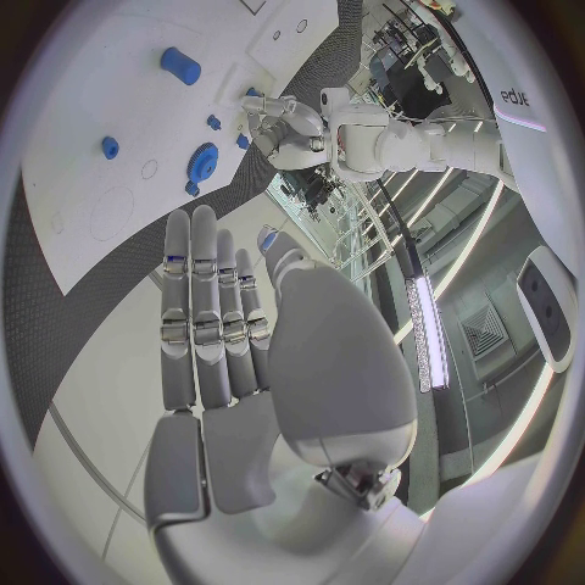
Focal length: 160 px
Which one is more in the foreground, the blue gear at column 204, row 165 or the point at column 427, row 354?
blue gear at column 204, row 165
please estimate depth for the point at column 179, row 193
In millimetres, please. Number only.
235
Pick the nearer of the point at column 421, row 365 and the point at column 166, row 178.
point at column 166, row 178
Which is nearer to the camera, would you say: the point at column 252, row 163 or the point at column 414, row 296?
point at column 252, row 163
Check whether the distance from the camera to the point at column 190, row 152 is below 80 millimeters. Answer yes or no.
no
